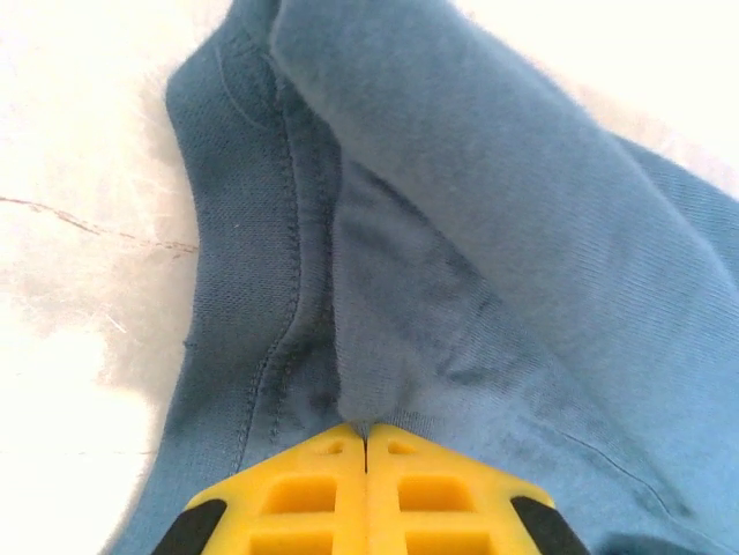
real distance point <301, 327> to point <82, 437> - 5.4 centimeters.
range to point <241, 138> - 8.6 centimeters.
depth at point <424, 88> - 8.2 centimeters.
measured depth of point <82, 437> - 9.7 centimeters.
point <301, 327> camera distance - 9.6 centimeters.
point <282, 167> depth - 9.0 centimeters.
